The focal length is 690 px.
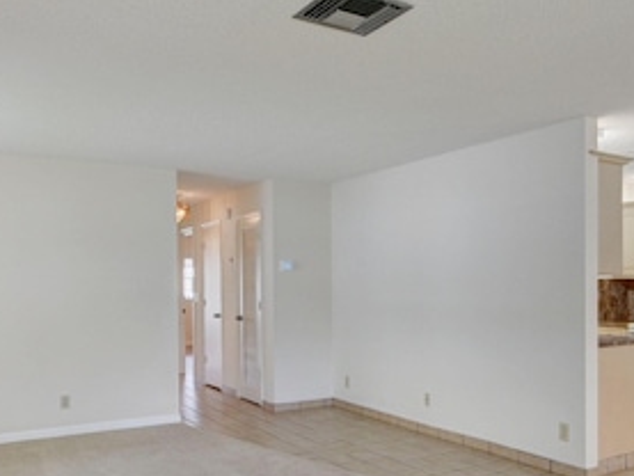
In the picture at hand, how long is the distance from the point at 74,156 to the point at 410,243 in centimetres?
304

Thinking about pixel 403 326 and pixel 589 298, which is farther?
pixel 403 326

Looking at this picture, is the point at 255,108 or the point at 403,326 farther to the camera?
the point at 403,326

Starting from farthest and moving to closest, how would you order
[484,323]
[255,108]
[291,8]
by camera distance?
1. [484,323]
2. [255,108]
3. [291,8]

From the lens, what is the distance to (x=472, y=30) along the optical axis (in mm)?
2919

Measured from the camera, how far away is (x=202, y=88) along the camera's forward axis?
3885 mm

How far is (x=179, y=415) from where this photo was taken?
21.8 ft

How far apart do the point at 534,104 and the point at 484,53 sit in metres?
1.08

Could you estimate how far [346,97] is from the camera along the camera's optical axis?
4.03m

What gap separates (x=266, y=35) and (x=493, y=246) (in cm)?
296

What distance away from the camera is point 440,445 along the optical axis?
563 cm

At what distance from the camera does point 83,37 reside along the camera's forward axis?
3119 millimetres

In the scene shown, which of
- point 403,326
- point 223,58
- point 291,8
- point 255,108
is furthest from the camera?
point 403,326

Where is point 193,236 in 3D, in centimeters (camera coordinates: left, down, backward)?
(165, -1, -961)

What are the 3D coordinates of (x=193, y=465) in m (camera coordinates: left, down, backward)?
(0.88, 1.67, -5.11)

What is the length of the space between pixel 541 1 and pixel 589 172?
2169 mm

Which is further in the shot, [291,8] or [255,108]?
[255,108]

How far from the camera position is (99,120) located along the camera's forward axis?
15.4ft

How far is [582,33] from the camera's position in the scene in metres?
2.90

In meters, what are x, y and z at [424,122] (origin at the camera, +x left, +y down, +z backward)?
(-0.75, -0.79, -4.68)

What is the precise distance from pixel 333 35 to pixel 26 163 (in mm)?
4052

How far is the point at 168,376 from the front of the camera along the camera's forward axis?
21.8 feet

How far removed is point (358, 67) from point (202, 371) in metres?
6.48
